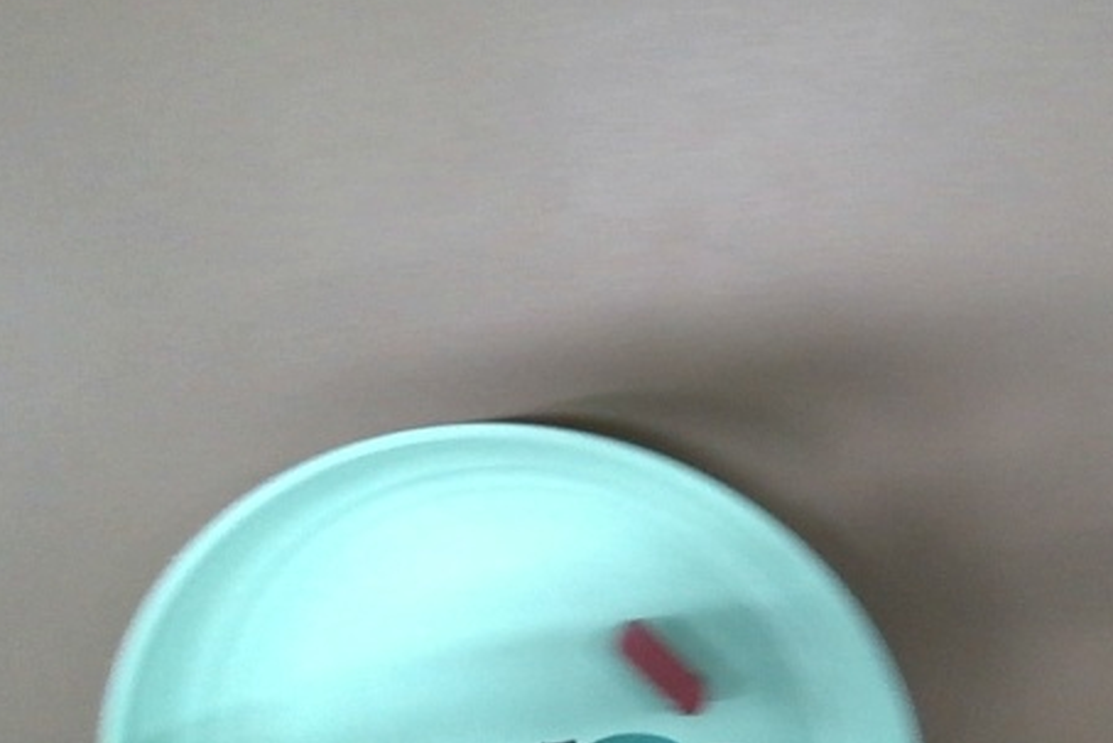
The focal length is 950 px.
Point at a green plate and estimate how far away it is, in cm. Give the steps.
Position in the image: (344, 670)
Opposite edges: (108, 693), (884, 651)
Apparent span = sqrt((884 - 108)**2 + (693 - 651)**2) = 777 px
True span ~ 18.1 cm
Distance = focal length * true span / apparent span = 950 * 18.1 / 777 = 22.1 cm
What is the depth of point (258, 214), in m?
0.223
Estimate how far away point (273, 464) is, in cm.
23.6
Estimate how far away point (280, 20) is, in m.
0.215
